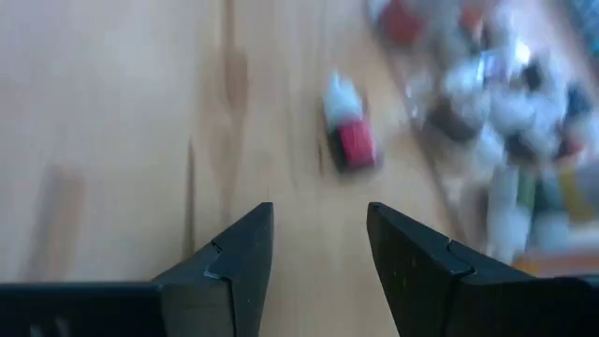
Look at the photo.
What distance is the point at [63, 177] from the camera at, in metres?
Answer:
0.101 metres
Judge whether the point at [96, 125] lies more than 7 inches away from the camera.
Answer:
No
